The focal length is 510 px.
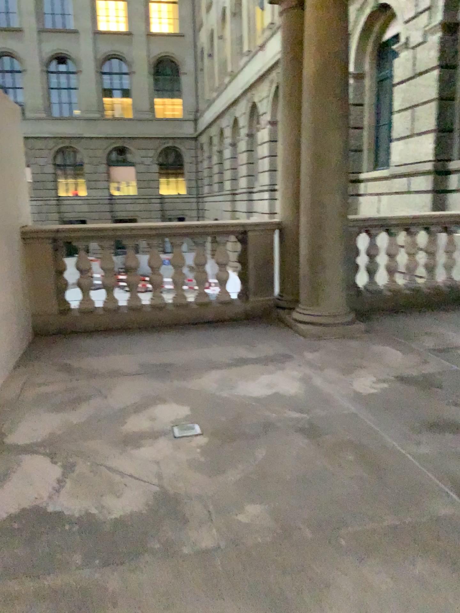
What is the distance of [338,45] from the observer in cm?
406

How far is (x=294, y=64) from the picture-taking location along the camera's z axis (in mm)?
4758

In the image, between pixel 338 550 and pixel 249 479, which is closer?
pixel 338 550

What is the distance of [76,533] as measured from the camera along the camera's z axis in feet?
6.12

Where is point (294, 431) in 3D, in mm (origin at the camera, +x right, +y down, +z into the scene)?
(348, 695, 2693)

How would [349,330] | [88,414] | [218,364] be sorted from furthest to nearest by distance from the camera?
[349,330] > [218,364] > [88,414]

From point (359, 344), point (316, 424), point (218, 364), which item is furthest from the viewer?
point (359, 344)

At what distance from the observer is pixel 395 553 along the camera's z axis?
5.70ft

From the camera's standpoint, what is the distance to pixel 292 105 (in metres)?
4.79

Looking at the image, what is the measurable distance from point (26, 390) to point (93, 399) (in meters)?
0.54

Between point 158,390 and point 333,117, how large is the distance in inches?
103

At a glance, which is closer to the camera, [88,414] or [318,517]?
[318,517]

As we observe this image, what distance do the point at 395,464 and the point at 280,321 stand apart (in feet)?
8.96

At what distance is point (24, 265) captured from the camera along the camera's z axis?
4375mm

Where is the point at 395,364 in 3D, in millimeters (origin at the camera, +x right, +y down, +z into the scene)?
(1224, 473, 3744)

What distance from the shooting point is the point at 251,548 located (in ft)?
5.81

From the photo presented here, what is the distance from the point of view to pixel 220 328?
487 cm

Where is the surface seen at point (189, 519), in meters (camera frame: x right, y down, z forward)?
(-0.15, 0.84, 1.94)

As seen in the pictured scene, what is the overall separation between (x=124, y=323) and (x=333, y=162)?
2398mm

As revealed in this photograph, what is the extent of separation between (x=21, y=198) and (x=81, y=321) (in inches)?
47.2

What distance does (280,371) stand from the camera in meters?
3.66

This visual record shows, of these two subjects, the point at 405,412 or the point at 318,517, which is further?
the point at 405,412

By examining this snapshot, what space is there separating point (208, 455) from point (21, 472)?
2.82ft
